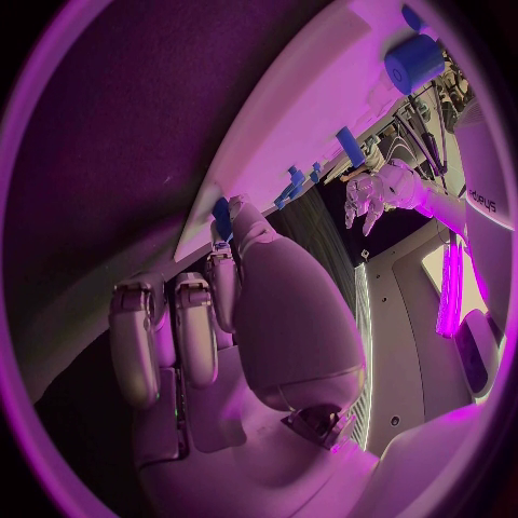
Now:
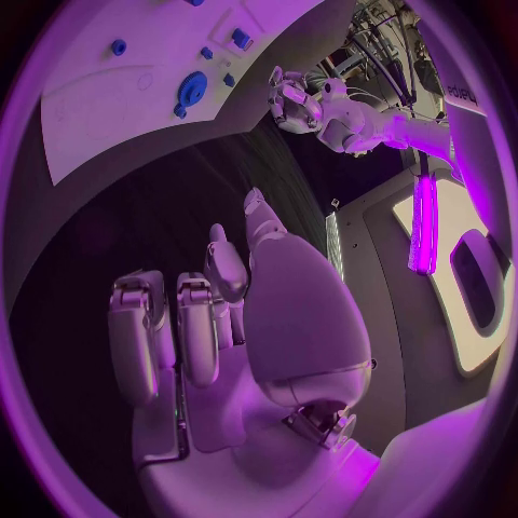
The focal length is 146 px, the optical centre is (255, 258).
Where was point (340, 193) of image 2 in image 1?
[370, 244]
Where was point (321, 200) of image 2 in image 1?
[351, 250]
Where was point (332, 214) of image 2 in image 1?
[361, 264]
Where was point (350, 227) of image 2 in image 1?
[379, 279]
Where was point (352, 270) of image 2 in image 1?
[380, 324]
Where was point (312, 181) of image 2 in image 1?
[343, 232]
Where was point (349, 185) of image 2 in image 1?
[379, 236]
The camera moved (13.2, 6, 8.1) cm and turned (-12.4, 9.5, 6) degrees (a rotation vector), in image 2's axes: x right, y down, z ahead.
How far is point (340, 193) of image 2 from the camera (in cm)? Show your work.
Same point in image 1: (370, 244)
Lens distortion: too large to triangulate
Estimated depth ≈ 244.4 cm
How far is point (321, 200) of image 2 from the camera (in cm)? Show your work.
Same point in image 1: (351, 250)
Lens distortion: too large to triangulate
Estimated depth ≈ 264.9 cm
